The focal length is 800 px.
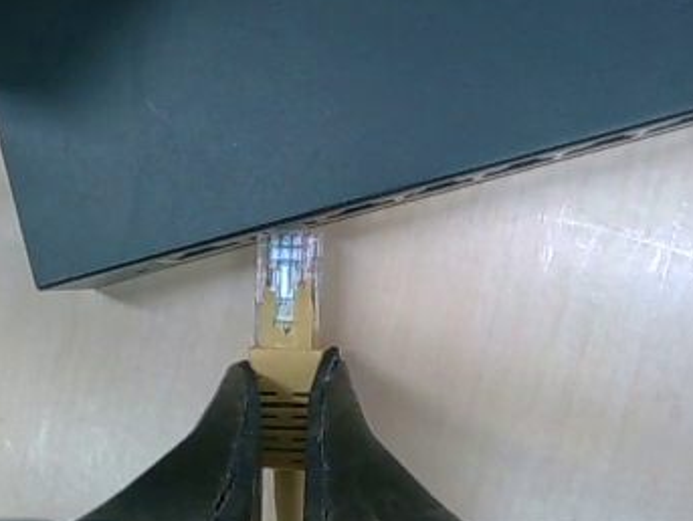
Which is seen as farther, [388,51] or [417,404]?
[417,404]

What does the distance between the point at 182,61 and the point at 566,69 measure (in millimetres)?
65

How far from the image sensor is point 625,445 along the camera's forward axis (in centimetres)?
15.4

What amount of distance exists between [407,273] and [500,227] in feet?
0.066

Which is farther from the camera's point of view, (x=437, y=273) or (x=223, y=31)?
(x=437, y=273)

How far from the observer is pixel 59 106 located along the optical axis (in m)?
0.139

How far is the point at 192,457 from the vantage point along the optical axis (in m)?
0.096

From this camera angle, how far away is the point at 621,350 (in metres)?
0.155

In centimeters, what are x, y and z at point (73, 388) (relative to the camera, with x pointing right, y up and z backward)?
(-5.6, -2.6, -16.2)

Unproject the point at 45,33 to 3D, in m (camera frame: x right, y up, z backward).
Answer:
(-0.053, 0.040, -0.140)

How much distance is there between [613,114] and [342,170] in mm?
45

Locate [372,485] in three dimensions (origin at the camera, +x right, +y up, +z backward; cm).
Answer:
(0.3, -2.5, -8.7)

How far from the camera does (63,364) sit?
162 mm

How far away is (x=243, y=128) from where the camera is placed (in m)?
0.137

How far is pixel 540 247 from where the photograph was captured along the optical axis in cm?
15.7

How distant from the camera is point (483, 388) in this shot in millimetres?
157

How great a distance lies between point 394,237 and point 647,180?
50mm

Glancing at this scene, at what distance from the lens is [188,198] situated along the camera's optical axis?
13.7 centimetres

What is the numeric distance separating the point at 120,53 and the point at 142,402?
0.069 meters

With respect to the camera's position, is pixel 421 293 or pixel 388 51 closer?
pixel 388 51

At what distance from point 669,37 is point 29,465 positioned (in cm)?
14.6
